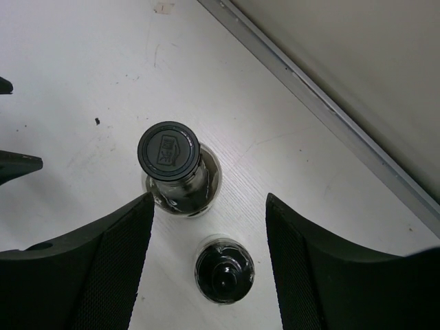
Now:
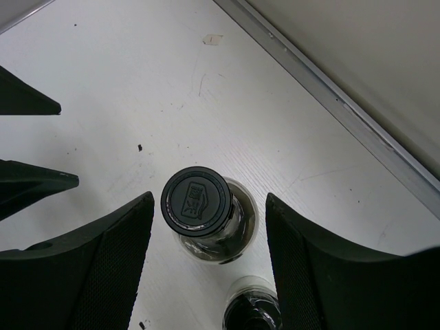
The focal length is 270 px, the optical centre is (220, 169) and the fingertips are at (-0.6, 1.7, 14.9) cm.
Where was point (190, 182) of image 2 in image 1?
[162, 135]
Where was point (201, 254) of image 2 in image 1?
[172, 207]
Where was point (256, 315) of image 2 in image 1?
[224, 261]
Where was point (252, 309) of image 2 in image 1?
[220, 257]
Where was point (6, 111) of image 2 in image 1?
out of view
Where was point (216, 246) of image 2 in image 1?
[185, 198]
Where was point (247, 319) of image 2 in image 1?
[216, 265]
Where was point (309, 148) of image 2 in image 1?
[262, 114]
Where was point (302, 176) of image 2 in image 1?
[258, 140]
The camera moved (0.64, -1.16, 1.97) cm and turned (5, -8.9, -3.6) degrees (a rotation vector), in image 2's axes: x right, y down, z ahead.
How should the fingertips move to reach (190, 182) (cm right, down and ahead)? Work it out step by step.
Match in image 1: (162, 135)
Lens distortion: small
Without the rotation = (162, 135) rotated by (-5, 8.9, 3.6) degrees = (206, 157)
Shift in y = 157 - 182 = -25 px
Pixels from centre = 157 - 169 = -12 px
Depth = (focal length * move down - pixels from centre * move ahead) / shift = (270 * (-1.16) - (-12) * 1.97) / (-25) = (-313.2 - (-23.64)) / (-25) = -289.56 / (-25) = 11.6 cm
Right of the camera = (x - centre x) * depth / focal length = (190 - 220) * 11.6 / 270 = -1.3 cm
Down from the camera = (y - centre y) * depth / focal length = (182 - 169) * 11.6 / 270 = 0.6 cm
From the fingertips = (right, down, depth) - fingertips = (-1.3, 0.6, 11.6) - (-0.6, 1.7, 14.9) = (-0.7, -1.1, -3.3) cm
Between the fingers? no
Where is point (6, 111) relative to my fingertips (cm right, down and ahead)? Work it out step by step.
Match in image 1: out of view, so can't triangulate
Depth: about 25.6 cm
Right of the camera: about -20.6 cm
Down from the camera: about -5.5 cm
From the fingertips = (right, down, depth) - fingertips = (-20.6, -5.5, 25.6) - (-0.6, 1.7, 14.9) = (-20.0, -7.2, 10.7) cm
Between the fingers? no
